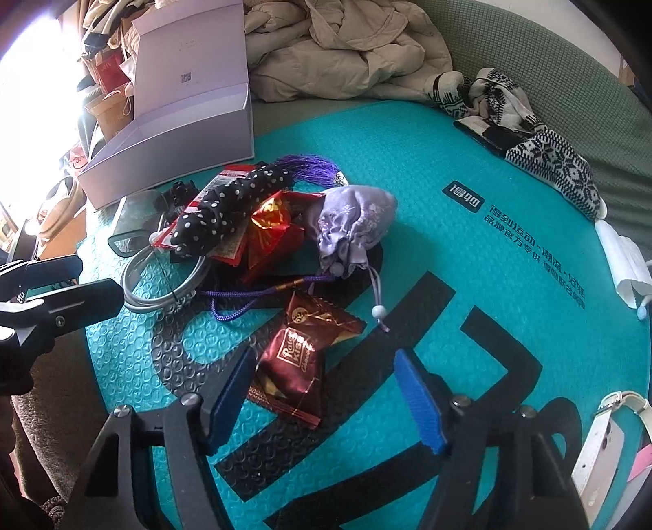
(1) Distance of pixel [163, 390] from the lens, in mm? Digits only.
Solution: 114
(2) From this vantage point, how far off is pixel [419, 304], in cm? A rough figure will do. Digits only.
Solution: 15
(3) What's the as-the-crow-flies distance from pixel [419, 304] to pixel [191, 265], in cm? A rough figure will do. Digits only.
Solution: 16
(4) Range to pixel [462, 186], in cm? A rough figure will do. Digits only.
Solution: 22
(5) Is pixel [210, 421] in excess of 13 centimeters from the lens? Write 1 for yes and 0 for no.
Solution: 0
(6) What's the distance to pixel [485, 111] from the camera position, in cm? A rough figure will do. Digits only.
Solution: 34
